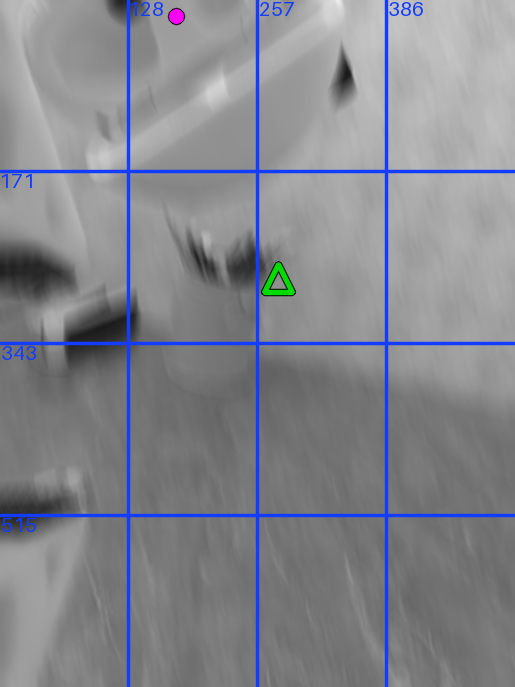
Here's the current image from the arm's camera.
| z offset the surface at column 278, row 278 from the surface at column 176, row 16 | 28.0 inches |
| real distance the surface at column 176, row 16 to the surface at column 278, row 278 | 28.1 inches |
